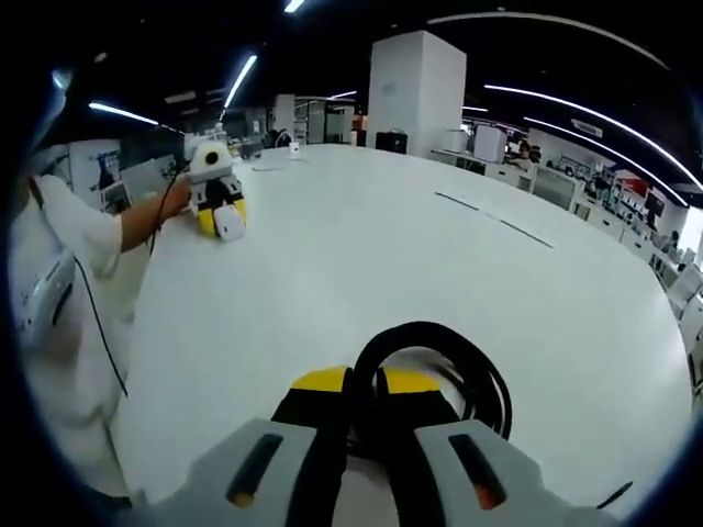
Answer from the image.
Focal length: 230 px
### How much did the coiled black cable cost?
The photo can't show what the cable cost, so I can't tell.

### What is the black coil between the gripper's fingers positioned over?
The black coil is over the white tabletop.

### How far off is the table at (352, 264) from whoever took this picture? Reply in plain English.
The table at (352, 264) sits about 24 cm away.

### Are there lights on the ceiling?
Yes, there are several bright strip lights on the ceiling.

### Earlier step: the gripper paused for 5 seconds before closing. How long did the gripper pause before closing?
The gripper paused for 5 seconds.

